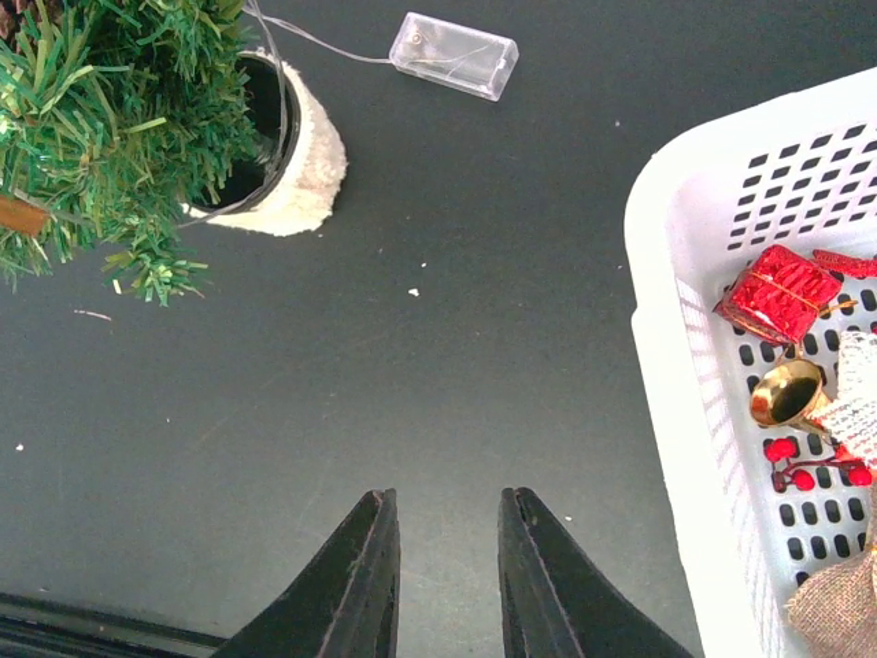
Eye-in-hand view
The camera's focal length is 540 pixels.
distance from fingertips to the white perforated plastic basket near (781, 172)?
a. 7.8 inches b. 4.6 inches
a
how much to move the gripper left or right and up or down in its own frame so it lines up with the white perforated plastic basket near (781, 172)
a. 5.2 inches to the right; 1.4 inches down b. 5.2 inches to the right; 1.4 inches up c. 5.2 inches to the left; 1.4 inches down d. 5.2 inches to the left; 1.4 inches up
b
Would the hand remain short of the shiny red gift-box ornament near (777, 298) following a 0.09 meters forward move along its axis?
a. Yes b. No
a
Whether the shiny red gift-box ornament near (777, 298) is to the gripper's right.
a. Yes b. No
a
